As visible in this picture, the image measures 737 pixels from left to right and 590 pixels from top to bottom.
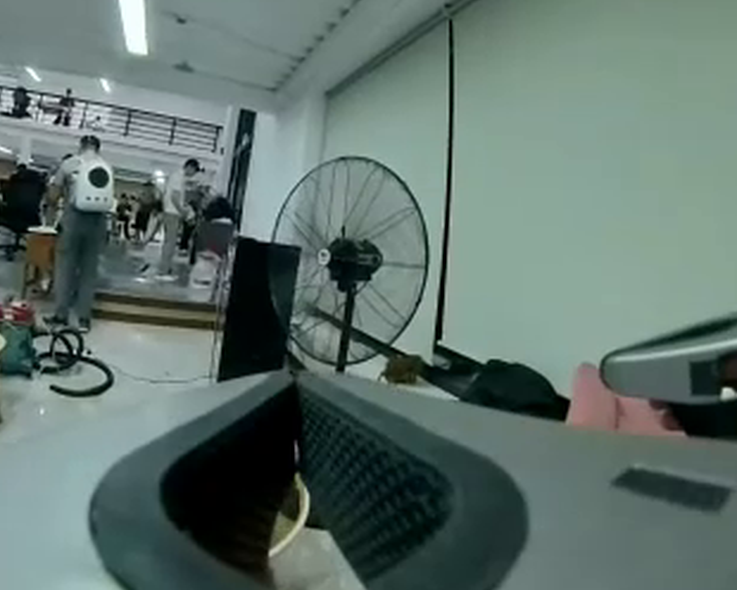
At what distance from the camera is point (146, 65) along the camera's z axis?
3134mm

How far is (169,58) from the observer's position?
3.05 meters

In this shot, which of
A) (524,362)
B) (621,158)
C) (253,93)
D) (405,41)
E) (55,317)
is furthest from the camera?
(253,93)

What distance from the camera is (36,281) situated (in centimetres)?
308.6

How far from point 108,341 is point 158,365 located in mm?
609

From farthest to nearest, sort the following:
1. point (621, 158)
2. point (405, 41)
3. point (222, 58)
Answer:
point (222, 58) → point (405, 41) → point (621, 158)

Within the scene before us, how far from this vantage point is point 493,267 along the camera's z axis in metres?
1.79

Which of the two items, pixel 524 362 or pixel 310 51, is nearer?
pixel 524 362

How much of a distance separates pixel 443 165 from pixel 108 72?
4.06 m

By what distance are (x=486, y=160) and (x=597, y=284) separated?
0.82 m

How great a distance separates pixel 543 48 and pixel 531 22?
0.560ft

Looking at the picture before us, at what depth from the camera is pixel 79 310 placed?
268.0 centimetres

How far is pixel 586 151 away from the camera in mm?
1325

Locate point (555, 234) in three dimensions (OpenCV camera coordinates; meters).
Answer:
(0.805, -0.224, 1.502)

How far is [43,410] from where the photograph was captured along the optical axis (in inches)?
60.01

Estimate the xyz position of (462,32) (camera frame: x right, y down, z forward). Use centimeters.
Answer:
(63.1, -149.2, 175.7)

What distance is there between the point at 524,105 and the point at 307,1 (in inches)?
75.81

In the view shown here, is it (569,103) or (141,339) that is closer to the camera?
(569,103)

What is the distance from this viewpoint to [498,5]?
151.3cm

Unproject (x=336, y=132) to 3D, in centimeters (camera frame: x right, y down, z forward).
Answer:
(-26.9, -152.4, 314.1)

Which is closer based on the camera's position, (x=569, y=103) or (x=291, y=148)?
(x=569, y=103)

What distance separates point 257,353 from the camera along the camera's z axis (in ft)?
7.30

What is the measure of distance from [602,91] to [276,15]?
256.0cm
